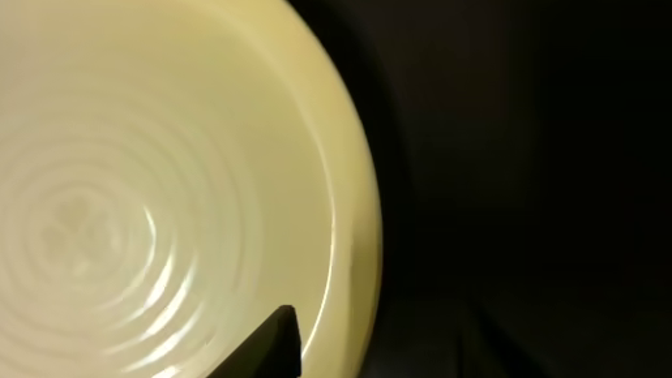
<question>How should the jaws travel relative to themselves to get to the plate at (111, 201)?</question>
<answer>78 millimetres left, 14 millimetres up and 42 millimetres forward to get there.</answer>
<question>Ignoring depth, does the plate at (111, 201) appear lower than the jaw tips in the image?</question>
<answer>No.</answer>
